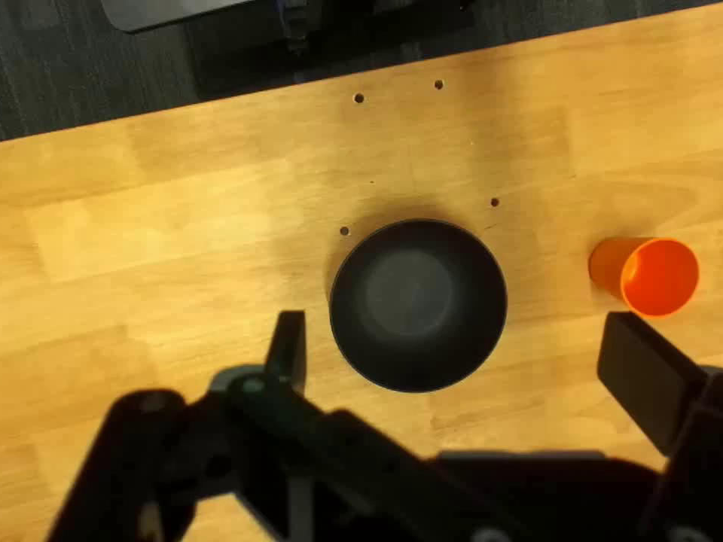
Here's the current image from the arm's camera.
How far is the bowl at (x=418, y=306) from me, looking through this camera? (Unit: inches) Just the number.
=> 23.3
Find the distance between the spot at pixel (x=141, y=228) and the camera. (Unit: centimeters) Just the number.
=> 55.6
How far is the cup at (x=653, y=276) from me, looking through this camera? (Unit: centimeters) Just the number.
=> 58.6
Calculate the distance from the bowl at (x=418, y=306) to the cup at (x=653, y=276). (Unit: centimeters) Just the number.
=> 24.9
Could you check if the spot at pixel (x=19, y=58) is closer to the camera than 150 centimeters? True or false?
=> True
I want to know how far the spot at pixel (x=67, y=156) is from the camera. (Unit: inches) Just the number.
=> 21.2
